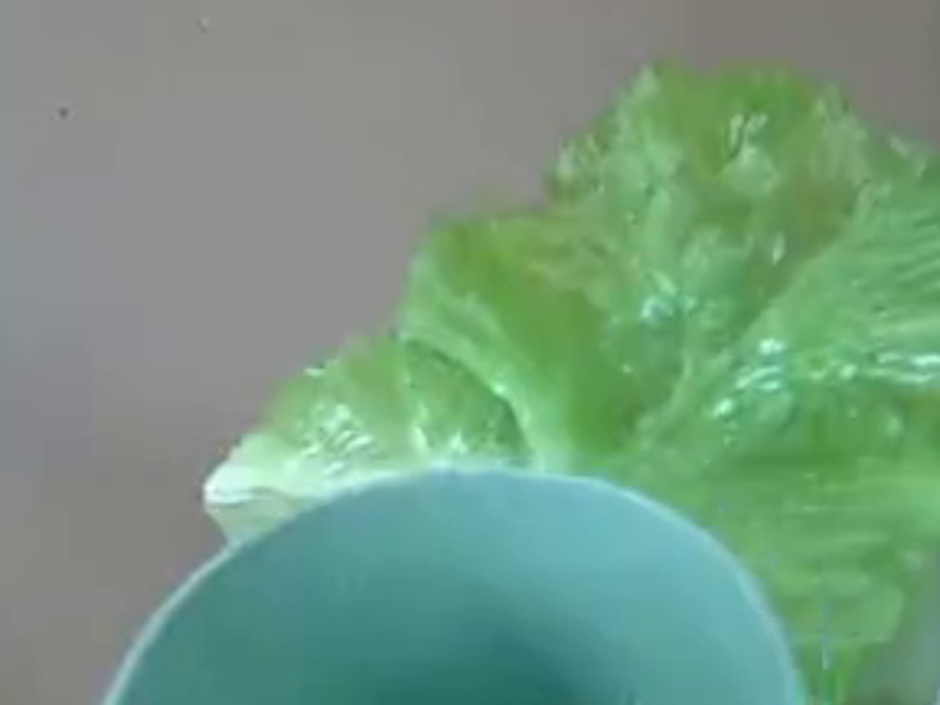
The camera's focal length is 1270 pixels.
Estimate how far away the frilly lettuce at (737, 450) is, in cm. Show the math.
Real span ≈ 10.4 cm
Edge pixels: (425, 240), (918, 572)
Span in the image = √((918 − 425)² + (572 − 240)²) = 594 px
Depth = focal length × real span ÷ span in the image = 1270 × 10.4 ÷ 594 = 22.2 cm
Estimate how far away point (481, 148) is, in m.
0.338
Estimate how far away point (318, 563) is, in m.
0.140
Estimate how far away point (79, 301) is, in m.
0.408
